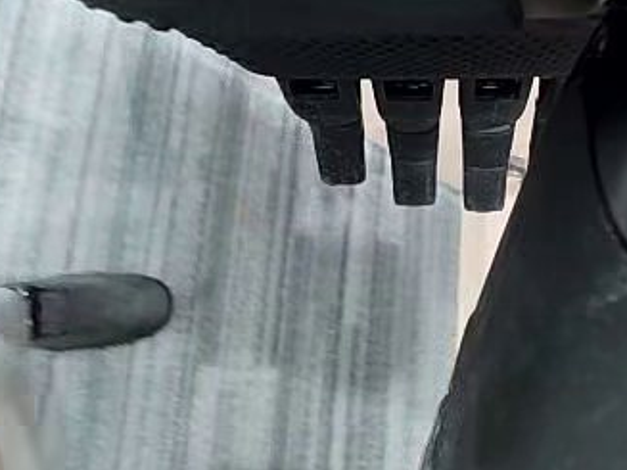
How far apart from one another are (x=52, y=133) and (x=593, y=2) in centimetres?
63.4

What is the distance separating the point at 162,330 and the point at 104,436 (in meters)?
0.098

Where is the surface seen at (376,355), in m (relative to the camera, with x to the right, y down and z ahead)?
(0.074, 0.137, 0.683)

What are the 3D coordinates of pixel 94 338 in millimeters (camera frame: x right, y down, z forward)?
(-167, 80, 539)

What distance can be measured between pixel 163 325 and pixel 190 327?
1.02 inches

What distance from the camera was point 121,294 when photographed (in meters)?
0.559

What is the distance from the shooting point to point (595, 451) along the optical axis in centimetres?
6.3

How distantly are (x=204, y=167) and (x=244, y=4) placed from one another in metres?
0.591

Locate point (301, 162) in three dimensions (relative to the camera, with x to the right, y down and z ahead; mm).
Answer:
(-11, -83, 677)

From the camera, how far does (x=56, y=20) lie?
2.101 feet

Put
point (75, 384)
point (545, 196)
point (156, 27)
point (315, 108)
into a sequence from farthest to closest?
point (75, 384), point (315, 108), point (156, 27), point (545, 196)

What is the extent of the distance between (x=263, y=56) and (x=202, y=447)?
23.06 inches

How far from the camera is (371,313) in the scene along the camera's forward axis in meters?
0.684

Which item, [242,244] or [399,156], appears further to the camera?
[242,244]

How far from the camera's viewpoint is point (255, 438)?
2.098 ft

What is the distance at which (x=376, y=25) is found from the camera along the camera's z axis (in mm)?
71

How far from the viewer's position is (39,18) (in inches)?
25.15

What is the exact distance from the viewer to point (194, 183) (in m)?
0.646

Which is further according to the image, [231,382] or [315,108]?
[231,382]

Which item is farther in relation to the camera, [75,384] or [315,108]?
[75,384]

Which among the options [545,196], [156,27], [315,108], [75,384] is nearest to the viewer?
[545,196]

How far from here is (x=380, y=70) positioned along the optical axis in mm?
92

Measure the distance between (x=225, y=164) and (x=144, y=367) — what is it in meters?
0.209
